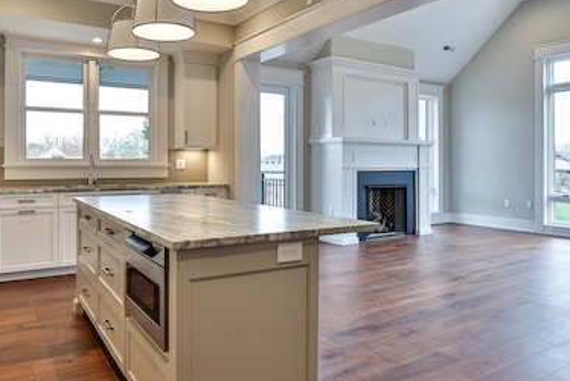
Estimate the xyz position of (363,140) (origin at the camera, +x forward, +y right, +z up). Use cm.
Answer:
(718, 117, 75)

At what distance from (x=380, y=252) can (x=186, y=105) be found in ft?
10.1

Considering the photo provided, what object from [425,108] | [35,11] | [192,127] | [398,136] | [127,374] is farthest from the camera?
[425,108]

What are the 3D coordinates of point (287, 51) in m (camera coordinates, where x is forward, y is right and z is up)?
(4.96, 0.02, 1.46)

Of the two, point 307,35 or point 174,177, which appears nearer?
point 307,35

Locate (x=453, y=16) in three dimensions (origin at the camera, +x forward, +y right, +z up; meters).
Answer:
(7.39, 2.61, 2.71)

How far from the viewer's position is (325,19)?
4067mm

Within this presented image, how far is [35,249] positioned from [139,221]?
123 inches

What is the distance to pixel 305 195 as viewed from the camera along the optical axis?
7463 millimetres

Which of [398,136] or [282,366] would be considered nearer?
[282,366]

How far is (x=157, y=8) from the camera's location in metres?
2.66

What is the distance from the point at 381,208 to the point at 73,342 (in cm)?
558

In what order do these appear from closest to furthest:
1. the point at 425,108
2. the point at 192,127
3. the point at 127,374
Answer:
the point at 127,374 < the point at 192,127 < the point at 425,108

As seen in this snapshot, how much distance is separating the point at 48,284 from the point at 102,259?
220cm

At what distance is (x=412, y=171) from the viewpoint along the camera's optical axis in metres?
7.93

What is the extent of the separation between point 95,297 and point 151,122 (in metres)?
3.10

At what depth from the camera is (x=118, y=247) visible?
2.51m

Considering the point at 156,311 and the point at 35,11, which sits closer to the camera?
the point at 156,311

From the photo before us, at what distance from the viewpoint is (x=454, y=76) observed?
29.9 ft

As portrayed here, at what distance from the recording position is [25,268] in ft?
15.2

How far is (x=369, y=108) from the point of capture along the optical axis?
7356 millimetres

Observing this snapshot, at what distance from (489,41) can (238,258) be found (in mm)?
8205

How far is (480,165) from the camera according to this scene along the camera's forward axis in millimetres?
8827
